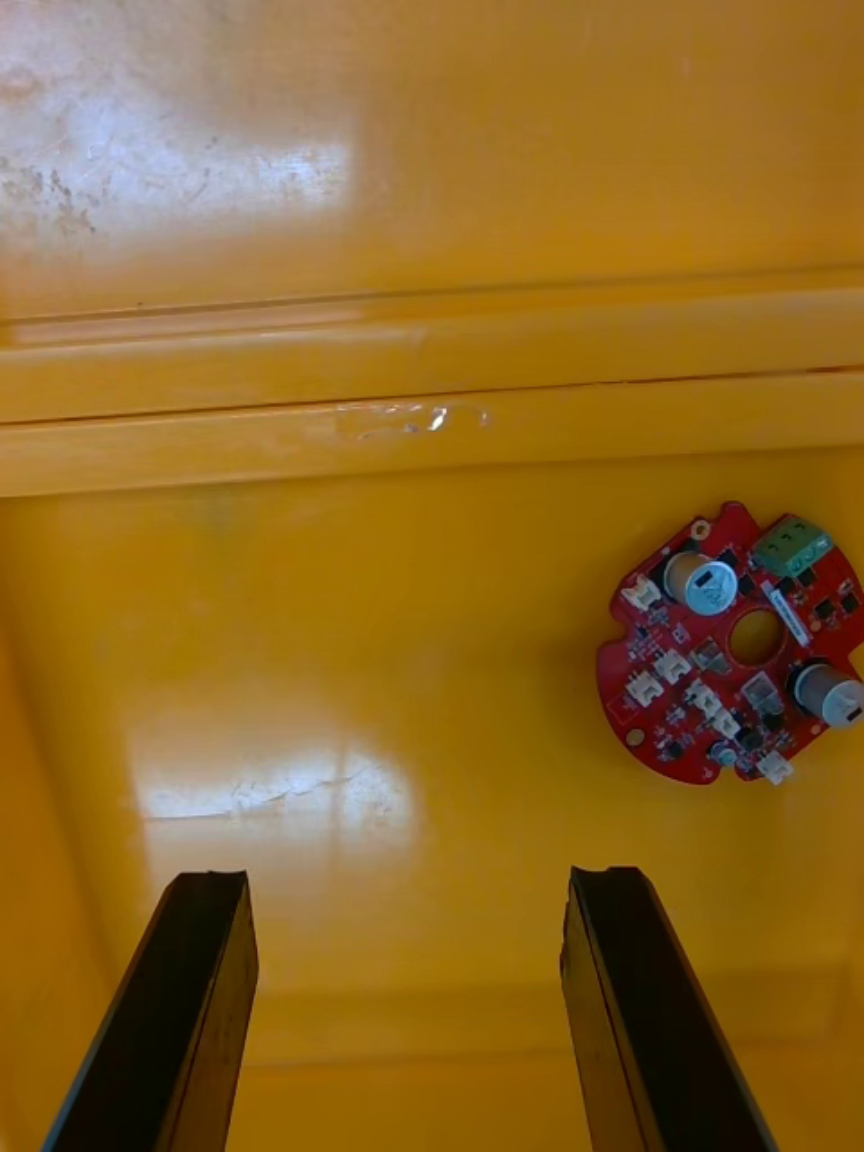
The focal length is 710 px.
Should the operator aim the camera further right or left to push the circuit board located at 675,690 out of the frame sooner?

left

Taking max over x of the image's centre point and the round component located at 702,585, which would be picked, the centre or the object?

the object

